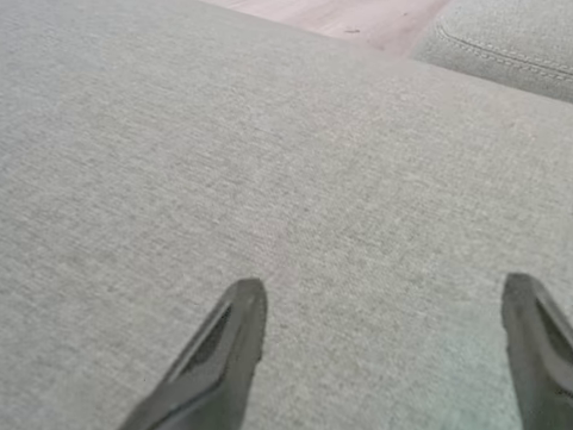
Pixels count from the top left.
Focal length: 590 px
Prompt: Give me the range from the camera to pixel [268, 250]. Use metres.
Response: About 0.154 m.

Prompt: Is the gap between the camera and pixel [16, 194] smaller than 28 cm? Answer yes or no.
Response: Yes.

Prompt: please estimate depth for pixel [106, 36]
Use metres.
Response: About 0.285 m.

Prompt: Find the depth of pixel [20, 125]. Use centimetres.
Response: About 20.8 cm.

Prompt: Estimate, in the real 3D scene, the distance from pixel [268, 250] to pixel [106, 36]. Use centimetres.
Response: About 17.6 cm.

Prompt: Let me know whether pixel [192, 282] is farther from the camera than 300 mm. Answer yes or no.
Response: No.

